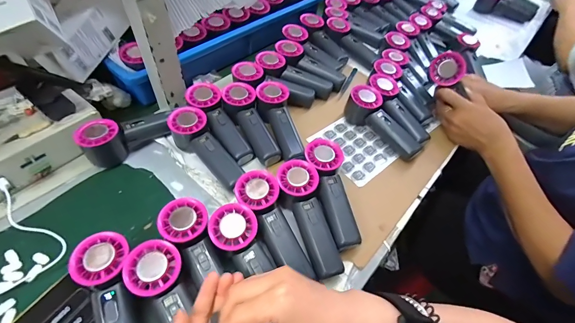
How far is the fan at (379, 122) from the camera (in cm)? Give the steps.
Edge pixels: (348, 97), (422, 147)
True size: about 15.8 cm
Size in the image = sqrt((422 - 348)^2 + (147 - 97)^2) = 89 px
Focal length: about 290 px
Distance = focal length * true size / size in the image = 290 * 15.8 / 89 = 51.5 cm
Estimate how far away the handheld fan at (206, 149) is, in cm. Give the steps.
Edge pixels: (176, 108), (231, 190)
True size: about 15.0 cm
Size in the image = sqrt((231 - 176)^2 + (190 - 108)^2) = 99 px
Distance = focal length * true size / size in the image = 290 * 15.0 / 99 = 43.9 cm
